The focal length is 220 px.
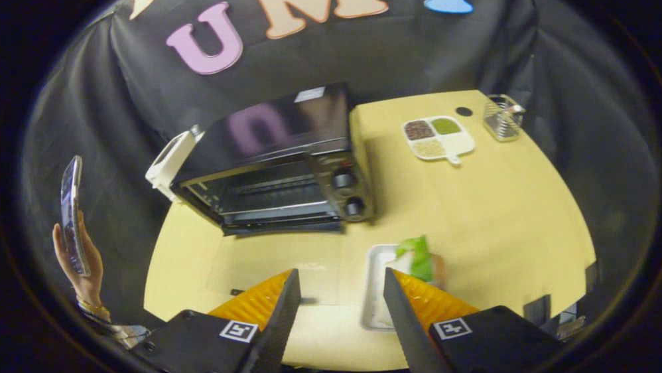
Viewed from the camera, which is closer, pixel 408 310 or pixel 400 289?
pixel 408 310

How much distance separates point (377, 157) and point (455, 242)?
27.2 cm

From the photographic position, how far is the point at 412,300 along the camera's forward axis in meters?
0.092

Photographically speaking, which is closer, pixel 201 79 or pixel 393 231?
pixel 393 231

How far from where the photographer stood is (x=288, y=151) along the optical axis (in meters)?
0.265

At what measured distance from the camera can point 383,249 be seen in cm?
29.7

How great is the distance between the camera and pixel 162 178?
0.502 m

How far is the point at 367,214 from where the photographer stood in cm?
34.0

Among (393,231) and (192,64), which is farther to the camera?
(192,64)

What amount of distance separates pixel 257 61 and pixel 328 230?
630mm

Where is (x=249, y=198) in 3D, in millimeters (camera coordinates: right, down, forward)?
(-178, 28, 447)

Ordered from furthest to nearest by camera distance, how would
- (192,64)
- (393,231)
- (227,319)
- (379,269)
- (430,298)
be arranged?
(192,64) → (393,231) → (379,269) → (430,298) → (227,319)

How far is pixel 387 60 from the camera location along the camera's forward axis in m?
0.551

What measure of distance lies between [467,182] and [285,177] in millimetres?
374

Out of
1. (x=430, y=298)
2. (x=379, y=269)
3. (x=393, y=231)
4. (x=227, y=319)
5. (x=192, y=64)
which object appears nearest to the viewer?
(x=227, y=319)

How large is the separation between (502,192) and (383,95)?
1.708 feet

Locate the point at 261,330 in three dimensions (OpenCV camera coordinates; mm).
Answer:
(-31, 69, 69)

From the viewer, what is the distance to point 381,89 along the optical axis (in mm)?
645

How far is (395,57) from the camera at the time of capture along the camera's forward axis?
53.6cm

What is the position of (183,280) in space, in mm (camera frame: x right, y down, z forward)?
(-374, 265, 399)

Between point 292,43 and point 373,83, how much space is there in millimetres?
305

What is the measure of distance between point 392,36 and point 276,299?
0.717 m

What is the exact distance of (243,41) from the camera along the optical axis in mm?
490
